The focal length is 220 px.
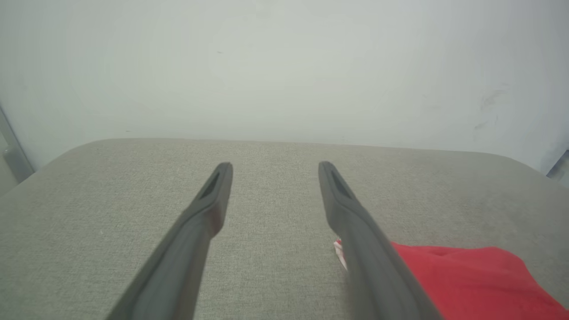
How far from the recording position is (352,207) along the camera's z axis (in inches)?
3.02

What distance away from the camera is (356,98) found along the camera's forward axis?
2.081ft

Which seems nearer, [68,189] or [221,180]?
[221,180]

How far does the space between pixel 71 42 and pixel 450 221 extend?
2.815ft

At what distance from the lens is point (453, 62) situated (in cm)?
61.1

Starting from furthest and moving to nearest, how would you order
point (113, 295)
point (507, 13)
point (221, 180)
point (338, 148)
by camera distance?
point (507, 13)
point (338, 148)
point (113, 295)
point (221, 180)

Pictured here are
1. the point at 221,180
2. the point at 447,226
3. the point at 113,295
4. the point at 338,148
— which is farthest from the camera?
the point at 338,148

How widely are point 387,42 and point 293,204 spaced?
51.4cm

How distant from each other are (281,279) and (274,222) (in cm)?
7.4

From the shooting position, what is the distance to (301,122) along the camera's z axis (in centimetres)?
65.5

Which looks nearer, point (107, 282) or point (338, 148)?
point (107, 282)

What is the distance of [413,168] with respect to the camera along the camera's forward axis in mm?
431

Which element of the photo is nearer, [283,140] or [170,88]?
[170,88]

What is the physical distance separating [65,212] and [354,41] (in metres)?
0.657

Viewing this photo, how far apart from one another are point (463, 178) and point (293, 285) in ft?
1.321

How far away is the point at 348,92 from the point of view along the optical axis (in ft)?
2.046

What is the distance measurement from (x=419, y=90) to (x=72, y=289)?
2.666 feet

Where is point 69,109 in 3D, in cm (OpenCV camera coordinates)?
(-59.0, -11.5, 58.0)

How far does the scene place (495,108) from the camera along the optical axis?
0.692 metres

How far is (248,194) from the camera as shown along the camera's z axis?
323 millimetres

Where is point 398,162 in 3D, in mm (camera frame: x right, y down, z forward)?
(241, 23, 454)

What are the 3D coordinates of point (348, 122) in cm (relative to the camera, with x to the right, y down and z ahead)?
(19.9, -8.9, 66.9)

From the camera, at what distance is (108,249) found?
231 millimetres
